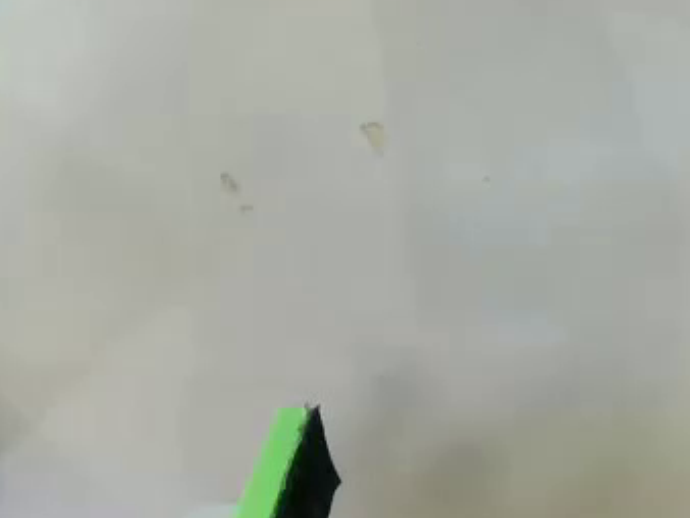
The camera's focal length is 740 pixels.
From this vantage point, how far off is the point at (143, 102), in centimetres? 29.0 cm.
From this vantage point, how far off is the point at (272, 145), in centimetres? 26.9 cm.
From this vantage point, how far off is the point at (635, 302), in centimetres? 22.2 cm.
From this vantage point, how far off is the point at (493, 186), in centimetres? 24.0 cm.
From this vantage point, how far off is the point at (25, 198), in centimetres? 31.1 cm.
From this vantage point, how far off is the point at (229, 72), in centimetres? 27.7 cm.
